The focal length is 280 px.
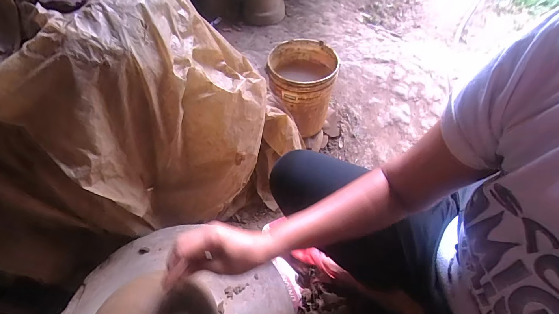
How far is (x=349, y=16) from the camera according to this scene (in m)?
1.204

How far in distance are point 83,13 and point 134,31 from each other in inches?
2.02

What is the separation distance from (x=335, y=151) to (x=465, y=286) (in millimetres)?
546

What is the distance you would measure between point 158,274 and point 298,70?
609 millimetres

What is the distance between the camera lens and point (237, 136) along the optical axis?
51.2 centimetres

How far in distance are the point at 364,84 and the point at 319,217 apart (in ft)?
2.368

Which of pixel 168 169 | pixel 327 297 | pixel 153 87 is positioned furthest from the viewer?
pixel 327 297

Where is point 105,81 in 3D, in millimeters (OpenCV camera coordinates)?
(-206, -89, 330)

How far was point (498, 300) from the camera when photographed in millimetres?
273

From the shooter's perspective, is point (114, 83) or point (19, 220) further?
point (19, 220)

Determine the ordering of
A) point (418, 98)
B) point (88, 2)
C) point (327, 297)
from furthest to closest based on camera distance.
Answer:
point (418, 98) → point (327, 297) → point (88, 2)

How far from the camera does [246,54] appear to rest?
96.6 centimetres

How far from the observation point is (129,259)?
0.471m

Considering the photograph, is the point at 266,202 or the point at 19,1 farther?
the point at 266,202

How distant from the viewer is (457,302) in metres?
0.354

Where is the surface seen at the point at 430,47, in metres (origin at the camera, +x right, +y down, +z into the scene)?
(0.608, -0.443, 1.122)

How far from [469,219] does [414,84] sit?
728 millimetres

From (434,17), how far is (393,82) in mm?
599

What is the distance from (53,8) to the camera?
315 millimetres

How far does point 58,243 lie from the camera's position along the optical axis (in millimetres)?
470

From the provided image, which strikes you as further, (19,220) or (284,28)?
(284,28)

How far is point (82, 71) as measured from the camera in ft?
1.009

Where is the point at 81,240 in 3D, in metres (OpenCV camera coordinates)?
(-0.352, 0.148, 0.494)
